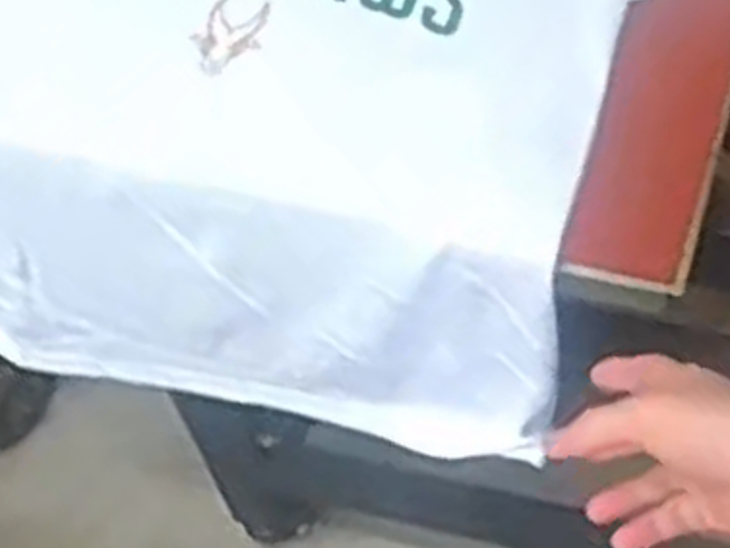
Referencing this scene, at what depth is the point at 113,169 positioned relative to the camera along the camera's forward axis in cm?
73.8

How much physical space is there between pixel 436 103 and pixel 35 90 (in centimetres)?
22.7

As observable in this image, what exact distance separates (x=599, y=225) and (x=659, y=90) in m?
0.103

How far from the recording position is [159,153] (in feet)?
2.407

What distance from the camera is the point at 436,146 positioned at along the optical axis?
0.713 metres

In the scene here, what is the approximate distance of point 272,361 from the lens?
0.863 m

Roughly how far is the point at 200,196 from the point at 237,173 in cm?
2.6

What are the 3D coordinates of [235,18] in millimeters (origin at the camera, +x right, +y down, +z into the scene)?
(-76, -153, 785)

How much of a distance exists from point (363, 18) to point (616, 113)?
0.164m

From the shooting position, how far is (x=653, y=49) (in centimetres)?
74.8

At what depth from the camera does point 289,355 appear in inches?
33.41

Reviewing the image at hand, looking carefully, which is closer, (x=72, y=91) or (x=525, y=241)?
(x=525, y=241)

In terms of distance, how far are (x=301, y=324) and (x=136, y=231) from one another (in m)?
0.113

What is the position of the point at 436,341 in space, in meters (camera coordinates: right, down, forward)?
(0.043, 0.040, 0.769)

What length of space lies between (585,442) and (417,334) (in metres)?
0.220

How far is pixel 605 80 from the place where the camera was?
734mm

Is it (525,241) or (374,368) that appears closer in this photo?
(525,241)

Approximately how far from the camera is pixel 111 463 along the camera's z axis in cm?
151.4

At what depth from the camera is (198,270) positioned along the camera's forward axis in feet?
2.636

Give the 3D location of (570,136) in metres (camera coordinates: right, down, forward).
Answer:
(0.114, -0.077, 0.711)
